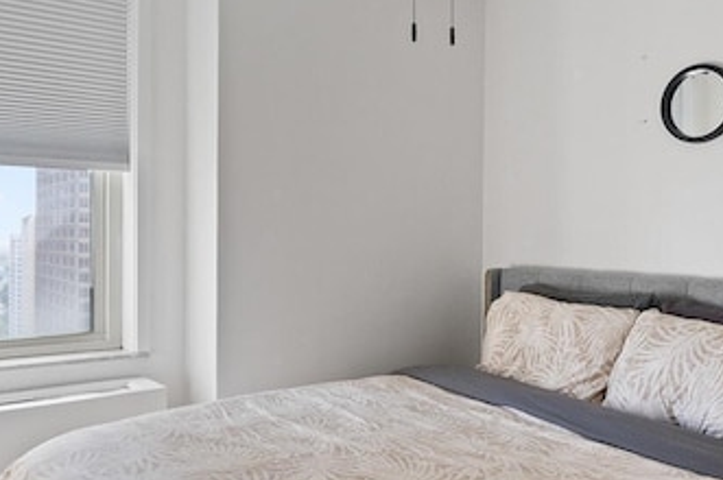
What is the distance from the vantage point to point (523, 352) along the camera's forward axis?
8.78 feet

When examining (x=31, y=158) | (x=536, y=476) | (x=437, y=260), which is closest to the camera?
(x=536, y=476)

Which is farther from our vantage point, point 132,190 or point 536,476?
point 132,190

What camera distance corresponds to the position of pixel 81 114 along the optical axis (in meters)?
2.84

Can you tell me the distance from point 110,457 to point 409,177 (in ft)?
6.45

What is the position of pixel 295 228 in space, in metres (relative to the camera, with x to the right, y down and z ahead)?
(-0.28, -0.05, 3.01)

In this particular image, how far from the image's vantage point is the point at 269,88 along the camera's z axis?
2922 mm

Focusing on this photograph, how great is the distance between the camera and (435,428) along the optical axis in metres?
2.09

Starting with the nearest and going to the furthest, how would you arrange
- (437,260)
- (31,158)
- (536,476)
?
(536,476)
(31,158)
(437,260)

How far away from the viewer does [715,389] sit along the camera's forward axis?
79.8 inches

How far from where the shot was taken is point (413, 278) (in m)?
3.37

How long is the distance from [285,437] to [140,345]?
122cm

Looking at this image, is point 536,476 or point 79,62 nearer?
point 536,476

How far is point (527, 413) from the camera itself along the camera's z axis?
7.28 ft

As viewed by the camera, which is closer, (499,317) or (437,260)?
(499,317)

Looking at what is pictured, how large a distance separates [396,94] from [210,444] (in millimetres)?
1934

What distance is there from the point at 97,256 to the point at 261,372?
0.87 meters

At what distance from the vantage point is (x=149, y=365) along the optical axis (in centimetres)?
298

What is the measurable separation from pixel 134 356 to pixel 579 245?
79.4 inches

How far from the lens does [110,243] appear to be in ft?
9.84

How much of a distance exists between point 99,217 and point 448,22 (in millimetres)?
1901

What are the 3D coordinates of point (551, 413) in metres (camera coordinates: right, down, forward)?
(0.59, 0.54, 2.15)

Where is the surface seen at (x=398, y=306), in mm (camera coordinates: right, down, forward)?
(179, 319, 3327)
